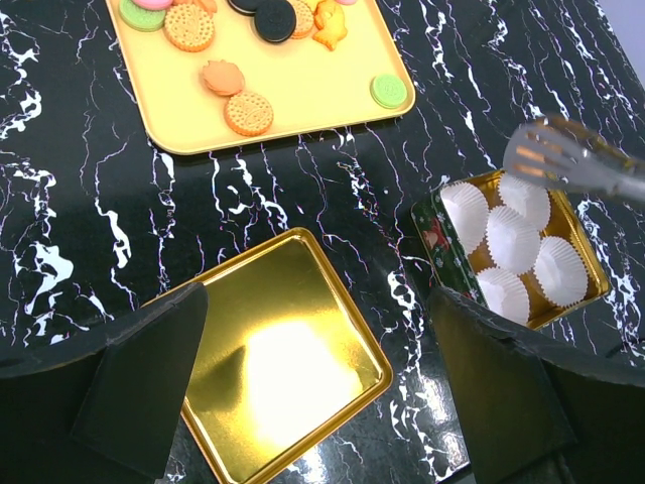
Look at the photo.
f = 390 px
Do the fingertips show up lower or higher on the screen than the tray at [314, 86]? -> Lower.
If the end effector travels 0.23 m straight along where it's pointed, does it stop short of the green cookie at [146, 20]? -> Yes.
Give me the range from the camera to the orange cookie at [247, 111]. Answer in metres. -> Approximately 0.395 m.
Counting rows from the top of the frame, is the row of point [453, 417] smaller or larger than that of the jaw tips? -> Larger.
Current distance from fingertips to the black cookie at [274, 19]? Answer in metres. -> Approximately 0.389 m.
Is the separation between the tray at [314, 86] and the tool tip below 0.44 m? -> Yes.
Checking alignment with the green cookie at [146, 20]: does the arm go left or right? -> Left.
